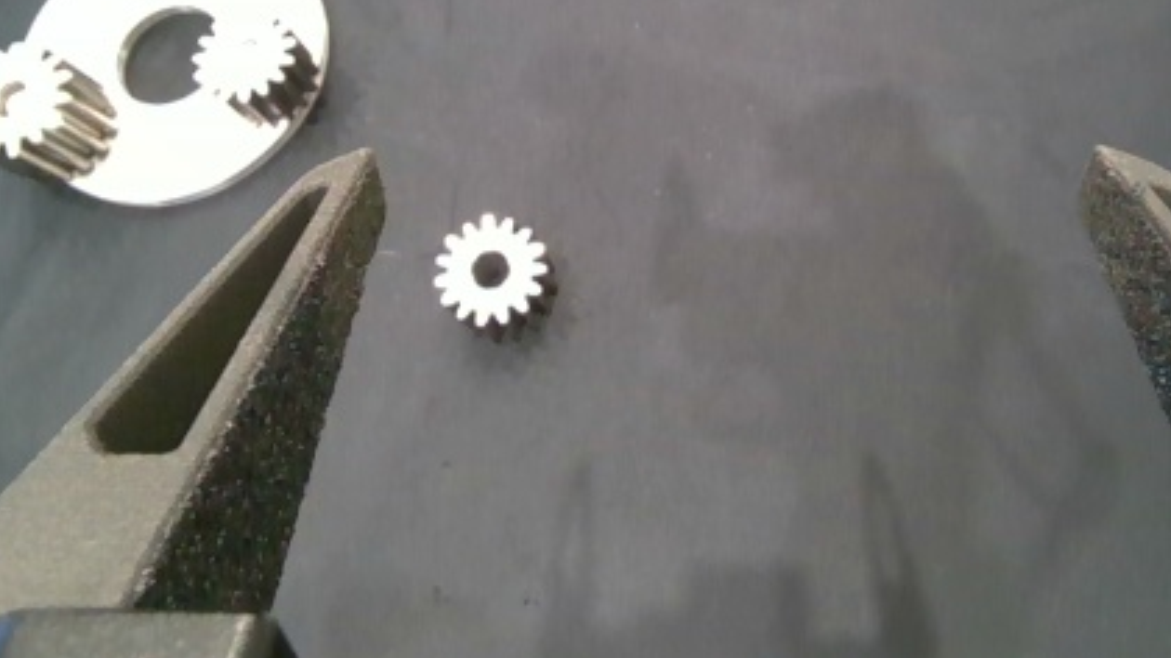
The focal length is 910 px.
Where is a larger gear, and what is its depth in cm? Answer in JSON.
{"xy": [32, 110], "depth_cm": 35.4}
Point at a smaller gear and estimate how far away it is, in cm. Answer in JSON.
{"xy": [497, 285], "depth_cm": 35.0}
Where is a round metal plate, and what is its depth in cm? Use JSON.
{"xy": [193, 146], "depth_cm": 37.9}
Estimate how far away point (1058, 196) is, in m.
0.355
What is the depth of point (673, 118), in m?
0.377
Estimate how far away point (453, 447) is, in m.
0.339
